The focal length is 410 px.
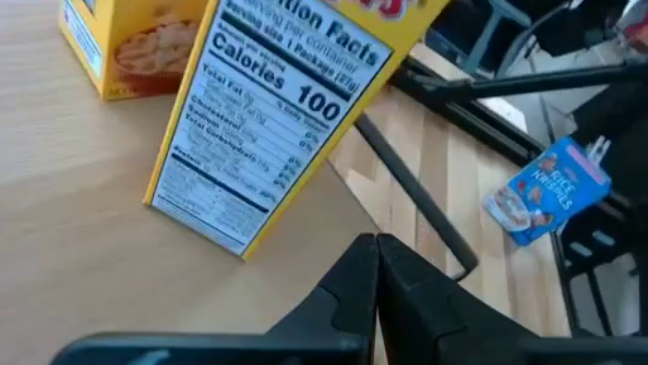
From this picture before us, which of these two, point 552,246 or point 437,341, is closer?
point 437,341

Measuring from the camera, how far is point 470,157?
0.588 metres

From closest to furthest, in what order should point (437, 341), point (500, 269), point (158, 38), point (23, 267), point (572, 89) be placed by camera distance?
1. point (437, 341)
2. point (23, 267)
3. point (158, 38)
4. point (500, 269)
5. point (572, 89)

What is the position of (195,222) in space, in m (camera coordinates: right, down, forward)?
(-0.046, 0.015, 0.149)

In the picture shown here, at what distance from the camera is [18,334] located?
0.112 m

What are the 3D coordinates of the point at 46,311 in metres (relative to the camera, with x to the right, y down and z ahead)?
(-0.078, 0.036, 0.118)

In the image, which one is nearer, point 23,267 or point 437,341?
point 437,341

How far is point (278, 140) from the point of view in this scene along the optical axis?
110mm

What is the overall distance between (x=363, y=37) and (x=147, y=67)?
113 millimetres

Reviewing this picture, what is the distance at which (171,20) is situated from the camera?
0.152 meters

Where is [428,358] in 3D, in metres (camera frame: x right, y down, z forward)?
(0.016, 0.027, 0.062)

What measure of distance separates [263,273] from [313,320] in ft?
0.324

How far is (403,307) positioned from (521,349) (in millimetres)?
39

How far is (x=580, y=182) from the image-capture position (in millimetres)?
447

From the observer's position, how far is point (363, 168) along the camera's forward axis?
45.4cm

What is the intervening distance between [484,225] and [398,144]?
148 millimetres

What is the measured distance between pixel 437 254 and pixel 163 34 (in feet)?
1.175

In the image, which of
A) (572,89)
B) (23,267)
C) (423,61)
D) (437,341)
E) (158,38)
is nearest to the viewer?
(437,341)

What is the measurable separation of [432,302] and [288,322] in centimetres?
2.4

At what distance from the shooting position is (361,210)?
0.659 feet

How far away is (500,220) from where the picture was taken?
520mm

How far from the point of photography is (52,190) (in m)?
0.138

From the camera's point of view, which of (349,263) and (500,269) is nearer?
(349,263)
